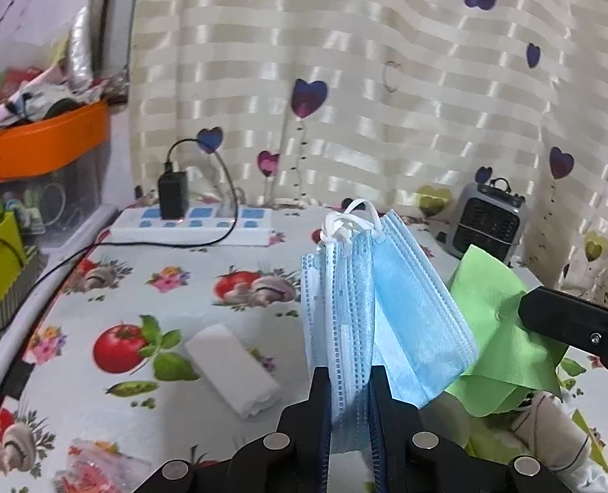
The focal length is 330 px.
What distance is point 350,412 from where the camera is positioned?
104mm

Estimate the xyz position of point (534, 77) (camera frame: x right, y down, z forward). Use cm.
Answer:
(40.1, -33.3, 44.1)

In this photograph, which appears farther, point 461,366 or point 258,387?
point 258,387

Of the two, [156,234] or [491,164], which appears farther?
[491,164]

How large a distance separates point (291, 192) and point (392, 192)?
0.183 meters

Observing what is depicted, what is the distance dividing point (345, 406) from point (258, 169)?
0.513m

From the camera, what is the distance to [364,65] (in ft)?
1.444

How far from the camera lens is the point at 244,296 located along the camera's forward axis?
1.259 feet

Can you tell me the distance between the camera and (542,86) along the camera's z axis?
0.451 metres

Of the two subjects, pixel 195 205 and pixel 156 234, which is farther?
pixel 195 205

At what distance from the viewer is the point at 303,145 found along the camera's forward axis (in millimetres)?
530

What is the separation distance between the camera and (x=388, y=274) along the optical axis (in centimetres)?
13.0

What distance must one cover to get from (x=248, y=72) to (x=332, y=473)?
0.523 metres

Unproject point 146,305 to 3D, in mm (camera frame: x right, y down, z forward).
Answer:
(-186, 63, 353)

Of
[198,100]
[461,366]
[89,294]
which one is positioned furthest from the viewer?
[198,100]

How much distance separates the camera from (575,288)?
613 millimetres

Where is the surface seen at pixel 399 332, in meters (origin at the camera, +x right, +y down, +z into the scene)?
(0.038, 0.034, 0.125)

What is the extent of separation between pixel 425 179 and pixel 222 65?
0.404m

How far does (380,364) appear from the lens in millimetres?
114

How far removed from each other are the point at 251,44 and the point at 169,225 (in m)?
0.300

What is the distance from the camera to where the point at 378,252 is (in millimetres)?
131

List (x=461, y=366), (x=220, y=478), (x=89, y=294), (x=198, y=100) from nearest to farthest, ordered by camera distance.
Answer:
1. (x=220, y=478)
2. (x=461, y=366)
3. (x=89, y=294)
4. (x=198, y=100)

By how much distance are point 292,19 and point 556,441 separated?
61.0cm
